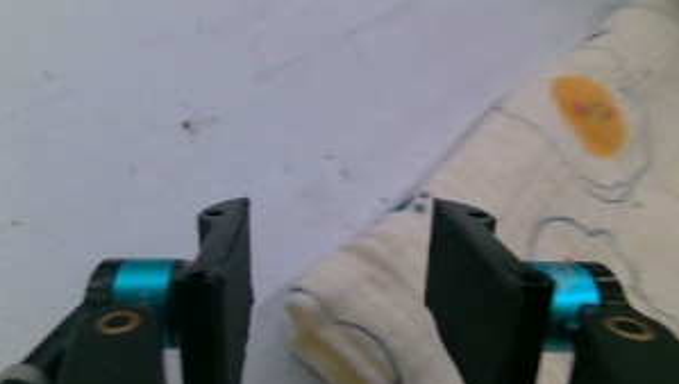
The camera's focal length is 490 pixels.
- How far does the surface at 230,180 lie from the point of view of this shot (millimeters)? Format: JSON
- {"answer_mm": 166}
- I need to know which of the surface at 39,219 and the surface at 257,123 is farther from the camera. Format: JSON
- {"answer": "surface at 257,123"}
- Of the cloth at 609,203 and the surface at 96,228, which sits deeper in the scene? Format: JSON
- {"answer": "cloth at 609,203"}
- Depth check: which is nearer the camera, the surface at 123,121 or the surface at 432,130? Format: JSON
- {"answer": "surface at 123,121"}
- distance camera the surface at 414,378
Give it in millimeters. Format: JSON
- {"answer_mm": 111}
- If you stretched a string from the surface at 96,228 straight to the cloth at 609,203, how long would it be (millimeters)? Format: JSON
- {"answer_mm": 183}
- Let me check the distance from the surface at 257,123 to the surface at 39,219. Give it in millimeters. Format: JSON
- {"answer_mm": 82}
